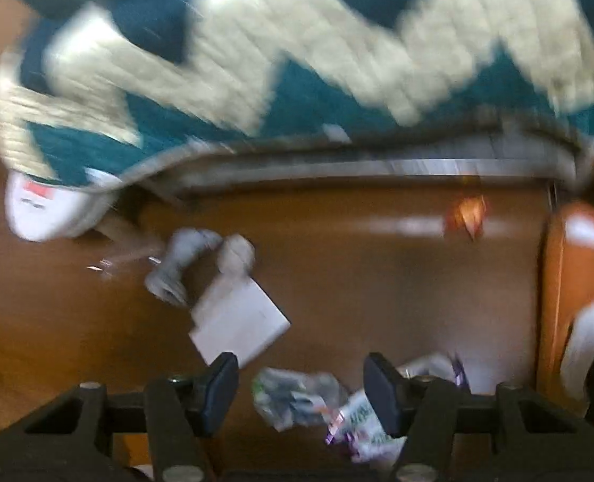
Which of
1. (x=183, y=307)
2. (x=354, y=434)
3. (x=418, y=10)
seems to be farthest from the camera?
(x=183, y=307)

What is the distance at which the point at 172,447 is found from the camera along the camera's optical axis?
62mm

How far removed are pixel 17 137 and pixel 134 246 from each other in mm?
331

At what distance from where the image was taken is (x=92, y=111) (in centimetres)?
33.7

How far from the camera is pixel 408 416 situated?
84mm

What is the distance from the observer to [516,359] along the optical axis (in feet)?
1.378

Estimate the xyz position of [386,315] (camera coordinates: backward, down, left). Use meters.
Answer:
(-0.490, 0.095, -0.115)

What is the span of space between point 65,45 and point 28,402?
0.750m

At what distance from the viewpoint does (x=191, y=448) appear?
62 millimetres

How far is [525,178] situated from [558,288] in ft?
0.551

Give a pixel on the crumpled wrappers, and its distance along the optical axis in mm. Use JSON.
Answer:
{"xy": [310, 399], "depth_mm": 456}

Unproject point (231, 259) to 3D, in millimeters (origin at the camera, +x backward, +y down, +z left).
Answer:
(-544, 25, 91)

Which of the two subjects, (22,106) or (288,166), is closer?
(22,106)

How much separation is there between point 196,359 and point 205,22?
468 millimetres

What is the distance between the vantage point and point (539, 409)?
7.1 centimetres

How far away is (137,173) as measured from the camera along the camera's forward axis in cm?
42.9

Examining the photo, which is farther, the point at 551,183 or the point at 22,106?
the point at 551,183

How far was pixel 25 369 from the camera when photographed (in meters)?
0.681
